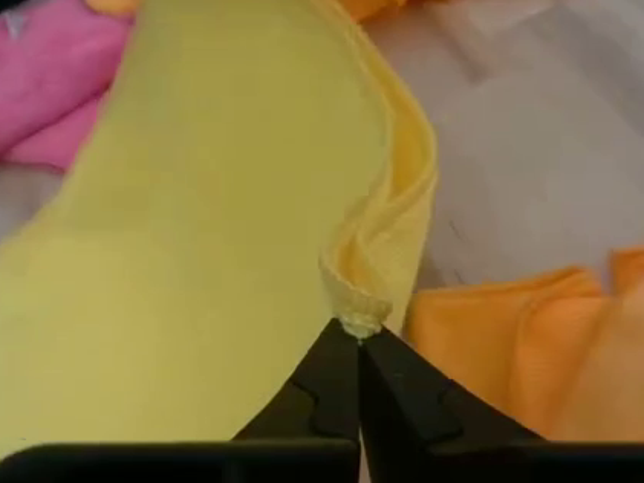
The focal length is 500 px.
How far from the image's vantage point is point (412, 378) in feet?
0.249

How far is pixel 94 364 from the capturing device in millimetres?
231

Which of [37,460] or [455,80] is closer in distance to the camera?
[37,460]

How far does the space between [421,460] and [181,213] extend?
0.204m

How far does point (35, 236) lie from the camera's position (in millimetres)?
278

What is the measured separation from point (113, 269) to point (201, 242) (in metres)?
0.054

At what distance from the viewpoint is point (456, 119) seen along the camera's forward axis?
0.257 metres

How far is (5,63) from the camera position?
372 mm

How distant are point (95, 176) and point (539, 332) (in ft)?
0.765

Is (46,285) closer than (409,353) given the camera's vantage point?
No

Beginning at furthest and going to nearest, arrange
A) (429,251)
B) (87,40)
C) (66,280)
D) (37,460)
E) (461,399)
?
(87,40) → (66,280) → (429,251) → (461,399) → (37,460)

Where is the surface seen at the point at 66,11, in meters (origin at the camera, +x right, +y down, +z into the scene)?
(-0.212, -0.191, 0.409)

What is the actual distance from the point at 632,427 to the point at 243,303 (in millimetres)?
149

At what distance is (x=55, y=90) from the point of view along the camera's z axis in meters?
0.326

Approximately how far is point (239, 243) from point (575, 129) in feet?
0.547

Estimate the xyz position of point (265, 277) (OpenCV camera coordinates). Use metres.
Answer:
(-0.025, 0.016, 0.215)

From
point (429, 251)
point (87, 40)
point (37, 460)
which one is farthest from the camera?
point (87, 40)

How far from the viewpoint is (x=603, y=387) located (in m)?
0.153

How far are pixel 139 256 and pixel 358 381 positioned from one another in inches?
7.89

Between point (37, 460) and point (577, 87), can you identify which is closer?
point (37, 460)

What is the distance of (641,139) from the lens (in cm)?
22.3

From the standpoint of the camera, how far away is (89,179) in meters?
0.272

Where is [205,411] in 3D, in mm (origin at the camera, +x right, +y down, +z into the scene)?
(-49, 71, 205)
